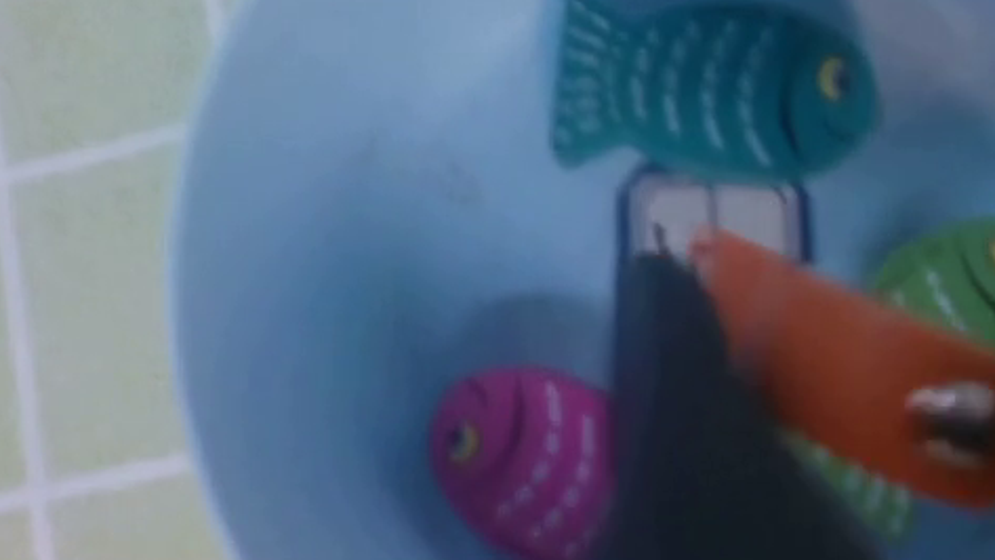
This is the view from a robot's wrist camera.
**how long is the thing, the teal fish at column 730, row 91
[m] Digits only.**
0.047

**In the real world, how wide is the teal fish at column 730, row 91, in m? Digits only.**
0.027

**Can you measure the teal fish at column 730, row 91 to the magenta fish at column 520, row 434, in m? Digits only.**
0.060

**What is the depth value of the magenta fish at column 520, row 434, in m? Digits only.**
0.178

